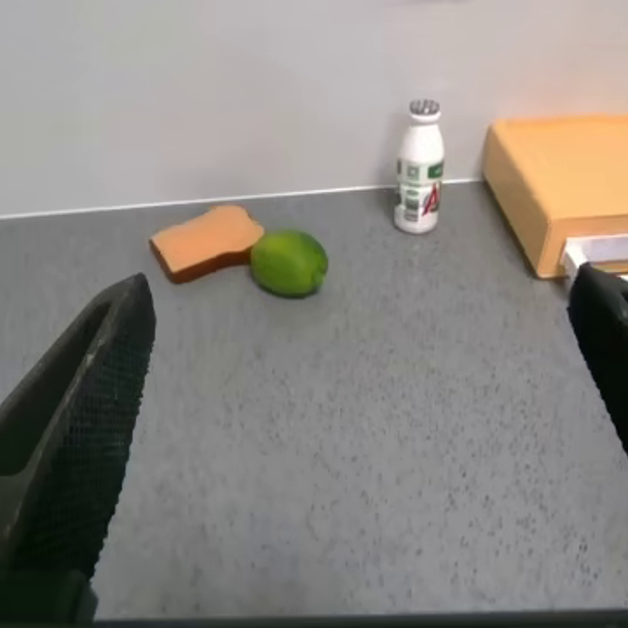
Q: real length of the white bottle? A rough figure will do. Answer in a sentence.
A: I make the white bottle about 14 centimetres.
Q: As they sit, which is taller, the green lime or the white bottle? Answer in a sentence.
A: The white bottle is taller.
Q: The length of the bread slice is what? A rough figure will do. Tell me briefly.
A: Estimated 12 centimetres.
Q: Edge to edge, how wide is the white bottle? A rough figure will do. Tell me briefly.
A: Probably around 5 centimetres.
